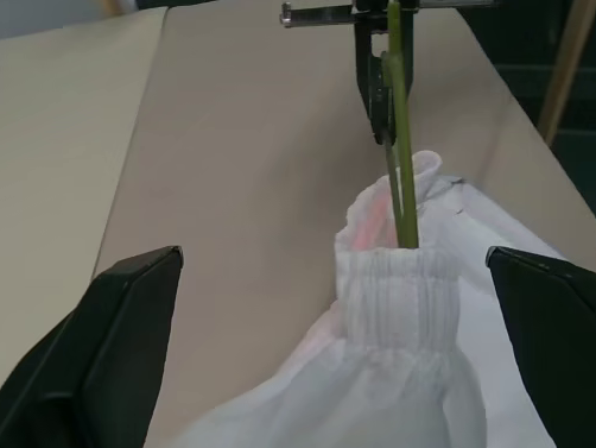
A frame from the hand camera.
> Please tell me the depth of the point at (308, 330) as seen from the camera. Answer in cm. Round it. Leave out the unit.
28
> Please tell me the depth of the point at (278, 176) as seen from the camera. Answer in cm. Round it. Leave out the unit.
40
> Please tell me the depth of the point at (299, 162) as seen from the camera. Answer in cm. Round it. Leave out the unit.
41
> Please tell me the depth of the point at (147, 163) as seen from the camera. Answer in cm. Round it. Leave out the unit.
45
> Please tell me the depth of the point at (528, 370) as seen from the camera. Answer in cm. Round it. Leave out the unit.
9
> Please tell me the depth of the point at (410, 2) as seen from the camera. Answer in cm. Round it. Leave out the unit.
27
